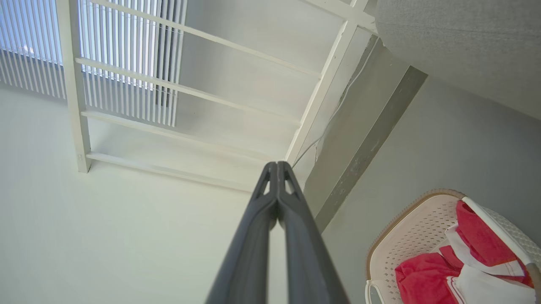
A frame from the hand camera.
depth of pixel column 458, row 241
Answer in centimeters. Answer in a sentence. The estimated depth of pixel column 458, row 241 from the camera is 37.3 cm.
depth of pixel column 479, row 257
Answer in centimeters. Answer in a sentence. The estimated depth of pixel column 479, row 257 from the camera is 32.2 cm.
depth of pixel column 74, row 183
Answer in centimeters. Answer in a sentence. The estimated depth of pixel column 74, row 183 from the camera is 84.4 cm.
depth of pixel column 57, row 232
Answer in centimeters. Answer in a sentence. The estimated depth of pixel column 57, row 232 from the camera is 77.8 cm.
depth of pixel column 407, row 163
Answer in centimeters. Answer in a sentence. The estimated depth of pixel column 407, row 163 from the camera is 57.9 cm.
